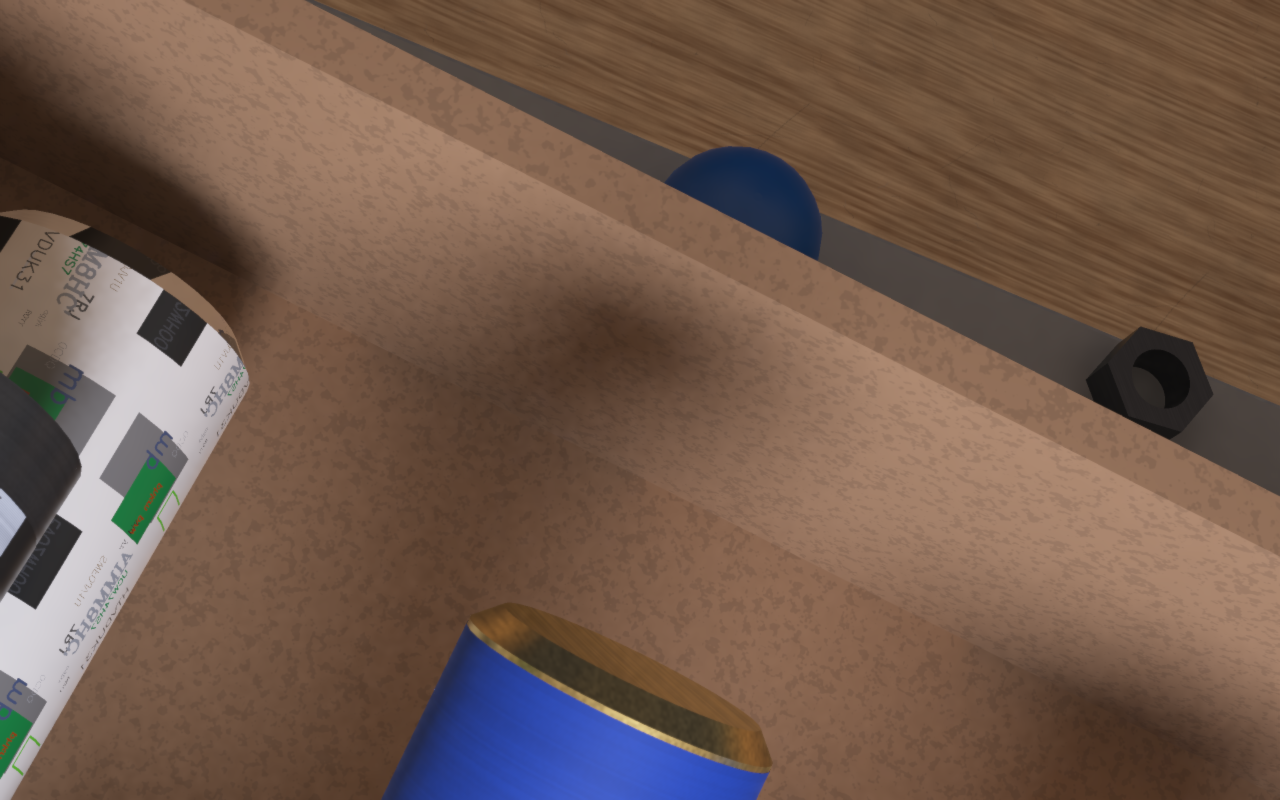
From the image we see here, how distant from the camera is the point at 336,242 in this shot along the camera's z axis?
396mm

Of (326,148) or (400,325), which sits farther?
(400,325)

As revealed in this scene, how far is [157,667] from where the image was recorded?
405mm

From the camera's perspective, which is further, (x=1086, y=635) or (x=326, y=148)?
(x=1086, y=635)

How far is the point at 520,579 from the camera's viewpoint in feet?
1.41

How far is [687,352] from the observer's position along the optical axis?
1.215ft

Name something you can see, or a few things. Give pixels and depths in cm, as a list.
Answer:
- nut (1166, 368): 48.0 cm

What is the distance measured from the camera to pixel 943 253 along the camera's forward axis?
1378 mm

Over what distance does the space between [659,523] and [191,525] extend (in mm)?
110

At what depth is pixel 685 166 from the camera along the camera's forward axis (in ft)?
1.45

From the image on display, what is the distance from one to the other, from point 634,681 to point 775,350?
101 mm

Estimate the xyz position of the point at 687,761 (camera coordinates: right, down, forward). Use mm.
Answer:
(7, 52, 264)

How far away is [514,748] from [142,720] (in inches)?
6.53

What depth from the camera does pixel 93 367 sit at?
1.169 feet

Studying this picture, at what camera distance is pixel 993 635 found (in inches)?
17.19

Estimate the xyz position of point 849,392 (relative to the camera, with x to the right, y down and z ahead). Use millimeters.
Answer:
(41, -1, 355)

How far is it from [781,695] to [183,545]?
143 millimetres

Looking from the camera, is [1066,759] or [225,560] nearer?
[225,560]
